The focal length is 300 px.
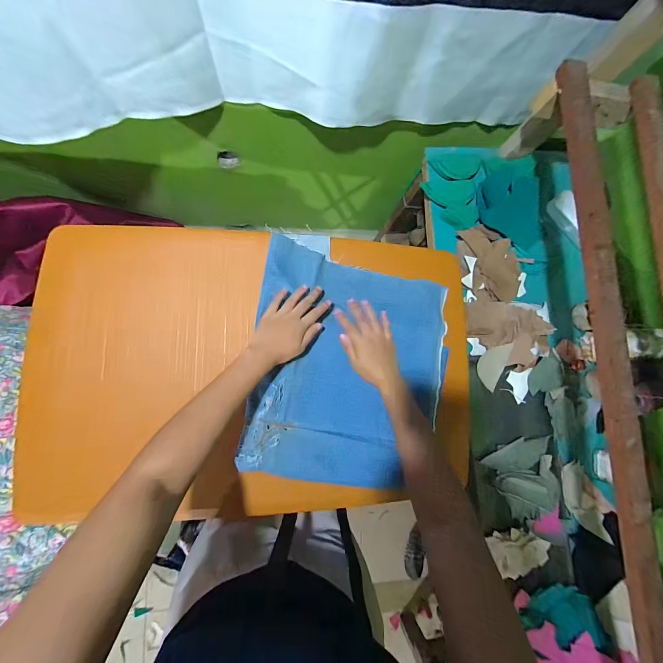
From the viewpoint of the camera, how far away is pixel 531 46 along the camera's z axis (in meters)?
0.55

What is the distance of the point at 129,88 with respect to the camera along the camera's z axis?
0.58 m

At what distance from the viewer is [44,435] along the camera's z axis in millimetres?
460

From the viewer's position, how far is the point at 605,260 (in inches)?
17.93

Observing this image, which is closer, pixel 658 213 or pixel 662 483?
pixel 658 213

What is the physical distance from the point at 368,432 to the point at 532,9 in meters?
0.75

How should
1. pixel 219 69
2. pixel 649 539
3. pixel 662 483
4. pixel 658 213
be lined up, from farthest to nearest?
pixel 662 483 > pixel 219 69 > pixel 658 213 > pixel 649 539

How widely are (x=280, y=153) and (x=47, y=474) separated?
894 millimetres

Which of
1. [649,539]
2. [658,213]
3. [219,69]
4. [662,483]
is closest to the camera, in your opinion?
[649,539]

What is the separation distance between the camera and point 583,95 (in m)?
0.48

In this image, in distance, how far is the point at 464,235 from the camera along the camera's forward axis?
2.250 feet

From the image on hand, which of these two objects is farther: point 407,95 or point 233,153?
point 233,153

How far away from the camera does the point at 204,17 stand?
490mm

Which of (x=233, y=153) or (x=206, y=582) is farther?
(x=233, y=153)

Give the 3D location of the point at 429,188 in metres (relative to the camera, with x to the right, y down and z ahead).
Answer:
(0.236, -0.345, 0.716)

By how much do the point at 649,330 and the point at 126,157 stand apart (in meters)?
1.36

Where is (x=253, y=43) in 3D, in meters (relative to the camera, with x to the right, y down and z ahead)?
(-0.140, -0.516, 0.532)

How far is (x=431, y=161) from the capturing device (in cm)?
72.6

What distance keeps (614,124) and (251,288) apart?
0.80 m

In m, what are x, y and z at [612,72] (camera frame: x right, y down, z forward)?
(0.496, -0.456, 0.524)

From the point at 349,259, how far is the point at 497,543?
66.6 centimetres

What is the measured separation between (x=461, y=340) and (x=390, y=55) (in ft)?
1.75

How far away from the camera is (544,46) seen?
55.0cm
